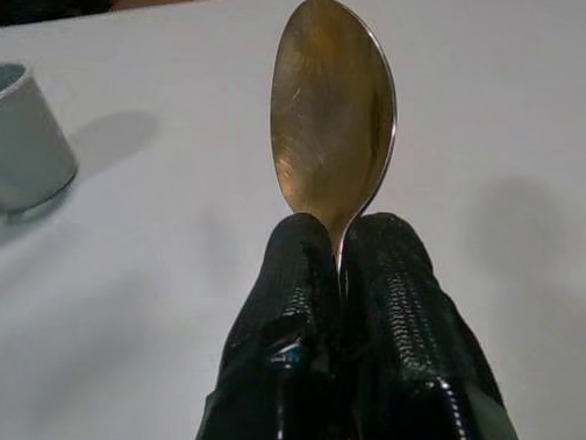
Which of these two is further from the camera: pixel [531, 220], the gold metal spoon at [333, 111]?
pixel [531, 220]
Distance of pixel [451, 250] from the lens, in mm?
240
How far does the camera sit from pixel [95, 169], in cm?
34.9
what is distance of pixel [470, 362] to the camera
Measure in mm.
62
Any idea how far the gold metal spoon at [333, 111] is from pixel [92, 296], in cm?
19.7
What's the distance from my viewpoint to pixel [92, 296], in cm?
25.8
